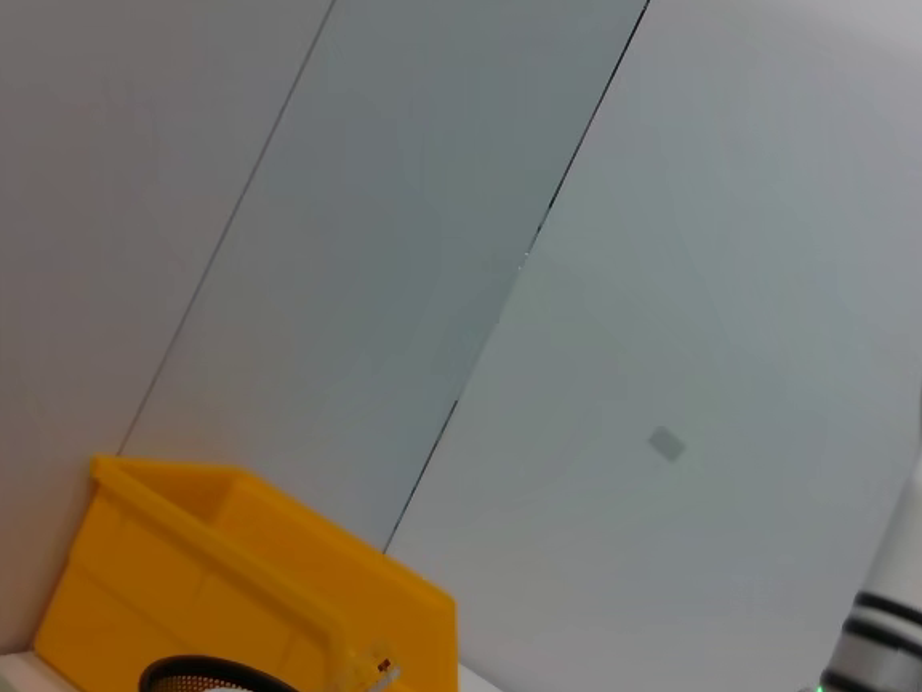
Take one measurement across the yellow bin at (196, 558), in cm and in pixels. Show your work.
True size ≈ 22.5 cm
Edges: (59, 585), (454, 607)
Size in pixels = √((454 − 59)² + (607 − 585)²) = 396 px
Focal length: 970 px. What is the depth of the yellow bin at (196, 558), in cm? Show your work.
Distance = focal length × true size / size in pixels = 970 × 22.5 / 396 = 55.1 cm
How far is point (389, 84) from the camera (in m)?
0.640
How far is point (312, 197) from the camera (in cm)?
61.9
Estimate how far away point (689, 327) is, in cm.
88.4
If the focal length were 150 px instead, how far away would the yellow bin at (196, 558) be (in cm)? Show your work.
Distance = focal length × true size / size in pixels = 150 × 22.5 / 396 = 8.5 cm
